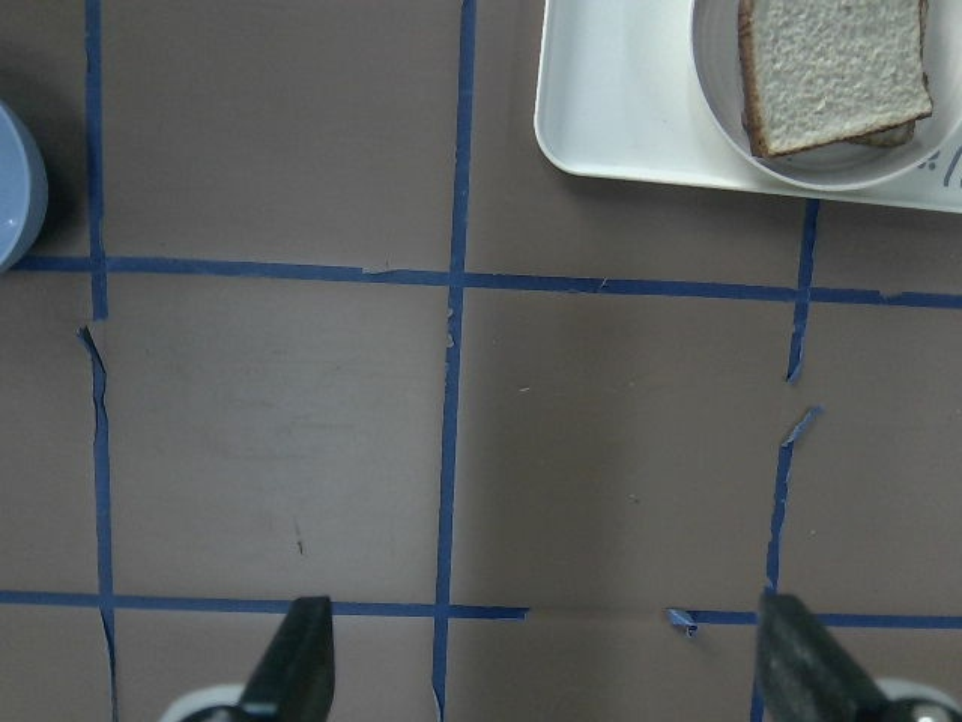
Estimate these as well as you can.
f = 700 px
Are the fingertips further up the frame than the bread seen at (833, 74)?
no
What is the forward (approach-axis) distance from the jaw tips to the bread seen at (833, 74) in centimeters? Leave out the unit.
29.8
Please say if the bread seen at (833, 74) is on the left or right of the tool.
right
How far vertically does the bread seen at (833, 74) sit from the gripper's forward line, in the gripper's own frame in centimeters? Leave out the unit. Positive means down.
-20.5
